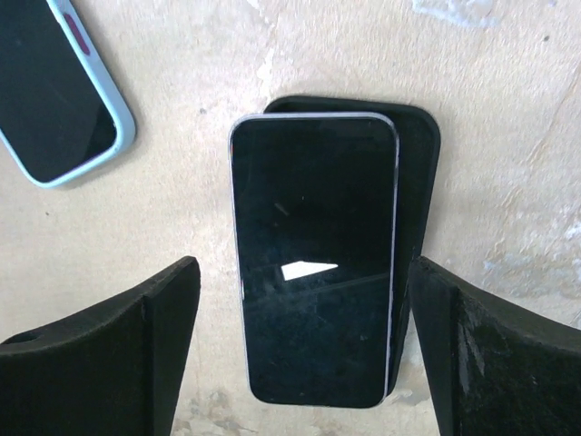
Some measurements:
Estimate the left/right move needed to align the gripper with the black phone case near column 415, row 123. Give it in centimetres. Just the number. Count right as positive.
4.4

From the tips of the fingers, how far forward along the approach axis is the black phone case near column 415, row 123? Give it in centimetres. Just the number.
4.7

